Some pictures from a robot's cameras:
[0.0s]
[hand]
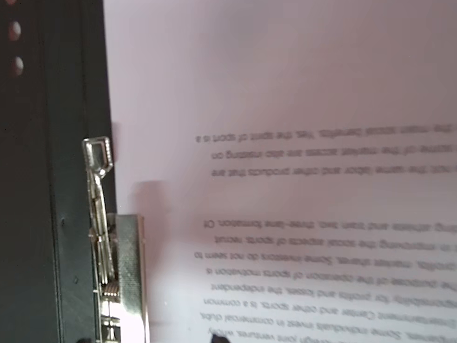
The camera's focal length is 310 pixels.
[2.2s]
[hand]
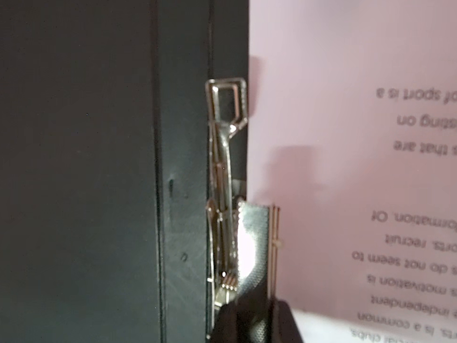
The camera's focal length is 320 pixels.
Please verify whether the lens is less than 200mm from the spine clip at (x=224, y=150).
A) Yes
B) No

A

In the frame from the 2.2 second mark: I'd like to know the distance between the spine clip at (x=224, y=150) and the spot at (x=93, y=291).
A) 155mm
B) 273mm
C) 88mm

C

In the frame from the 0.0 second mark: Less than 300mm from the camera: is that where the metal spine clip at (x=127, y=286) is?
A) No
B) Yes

B

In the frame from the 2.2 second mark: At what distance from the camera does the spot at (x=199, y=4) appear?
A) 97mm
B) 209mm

A

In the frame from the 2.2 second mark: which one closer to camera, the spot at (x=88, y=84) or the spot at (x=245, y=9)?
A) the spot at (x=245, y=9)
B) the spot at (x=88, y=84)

A

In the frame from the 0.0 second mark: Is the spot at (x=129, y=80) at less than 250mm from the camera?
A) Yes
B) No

A

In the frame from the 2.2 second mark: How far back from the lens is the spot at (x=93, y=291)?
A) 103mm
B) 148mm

B

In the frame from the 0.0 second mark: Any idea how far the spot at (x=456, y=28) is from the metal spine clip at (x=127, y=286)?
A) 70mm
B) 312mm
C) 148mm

C

